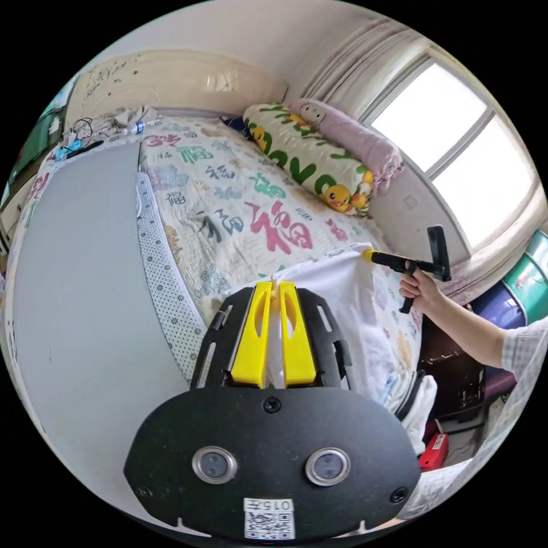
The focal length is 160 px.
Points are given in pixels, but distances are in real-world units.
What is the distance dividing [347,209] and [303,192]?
0.335m

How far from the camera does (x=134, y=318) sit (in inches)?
8.83

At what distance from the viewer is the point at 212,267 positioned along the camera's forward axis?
35.2 cm

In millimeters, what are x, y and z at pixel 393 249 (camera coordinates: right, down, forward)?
(1072, -276, 1205)

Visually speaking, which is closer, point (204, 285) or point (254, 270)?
point (204, 285)

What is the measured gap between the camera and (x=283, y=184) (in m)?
0.741

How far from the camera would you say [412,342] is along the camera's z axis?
2.206ft

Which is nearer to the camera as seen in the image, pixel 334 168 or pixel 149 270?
pixel 149 270

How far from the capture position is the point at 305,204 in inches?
29.18

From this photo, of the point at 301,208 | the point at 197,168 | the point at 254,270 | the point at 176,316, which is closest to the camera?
the point at 176,316

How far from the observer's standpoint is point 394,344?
56.1 cm

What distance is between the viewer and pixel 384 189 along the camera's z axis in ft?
3.146

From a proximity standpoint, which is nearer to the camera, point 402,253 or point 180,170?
point 180,170

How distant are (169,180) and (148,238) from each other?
284mm

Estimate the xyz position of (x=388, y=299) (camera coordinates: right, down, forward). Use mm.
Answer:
(594, 106, 714)

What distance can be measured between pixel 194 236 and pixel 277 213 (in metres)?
0.330

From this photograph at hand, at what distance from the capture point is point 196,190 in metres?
0.456

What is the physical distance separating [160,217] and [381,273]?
1034 millimetres

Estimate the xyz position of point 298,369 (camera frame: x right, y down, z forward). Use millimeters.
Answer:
(10, 39, 63)

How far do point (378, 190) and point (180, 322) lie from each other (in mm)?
1468

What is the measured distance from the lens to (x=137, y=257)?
0.899 feet

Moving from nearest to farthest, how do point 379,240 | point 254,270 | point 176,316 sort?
point 176,316
point 254,270
point 379,240

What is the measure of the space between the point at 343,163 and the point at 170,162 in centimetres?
85.1
